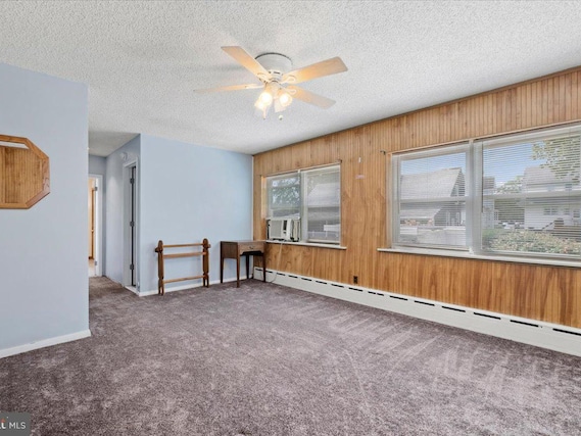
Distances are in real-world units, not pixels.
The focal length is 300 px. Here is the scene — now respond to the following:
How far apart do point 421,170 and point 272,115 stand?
6.48ft

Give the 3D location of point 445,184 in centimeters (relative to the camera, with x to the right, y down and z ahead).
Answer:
(178, -39, 345)

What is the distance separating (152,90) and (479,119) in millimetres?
3370

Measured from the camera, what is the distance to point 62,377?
2.13m

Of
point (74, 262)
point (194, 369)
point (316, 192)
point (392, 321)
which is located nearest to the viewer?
point (194, 369)

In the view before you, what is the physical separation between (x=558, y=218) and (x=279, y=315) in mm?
2940

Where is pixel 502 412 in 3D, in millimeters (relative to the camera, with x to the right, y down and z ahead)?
(1276, 1168, 1811)

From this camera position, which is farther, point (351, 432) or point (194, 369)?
point (194, 369)

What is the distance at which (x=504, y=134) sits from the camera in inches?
117

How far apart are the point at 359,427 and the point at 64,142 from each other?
10.9 feet

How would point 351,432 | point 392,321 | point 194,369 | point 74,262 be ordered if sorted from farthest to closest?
point 392,321 → point 74,262 → point 194,369 → point 351,432

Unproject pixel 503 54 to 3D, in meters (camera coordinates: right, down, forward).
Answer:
(1.68, -1.29, 2.37)

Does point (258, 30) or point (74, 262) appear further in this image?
point (74, 262)

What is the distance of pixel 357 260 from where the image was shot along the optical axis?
418 cm

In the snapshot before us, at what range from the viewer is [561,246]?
272 centimetres

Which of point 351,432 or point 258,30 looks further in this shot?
point 258,30

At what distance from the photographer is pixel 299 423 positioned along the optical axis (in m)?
1.68

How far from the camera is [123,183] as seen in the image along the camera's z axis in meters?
5.05

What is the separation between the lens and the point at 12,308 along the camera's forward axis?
2477mm

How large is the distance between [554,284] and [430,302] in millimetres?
1120

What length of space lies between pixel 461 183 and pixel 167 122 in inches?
146

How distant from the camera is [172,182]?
15.8ft

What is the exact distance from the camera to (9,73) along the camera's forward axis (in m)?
2.49
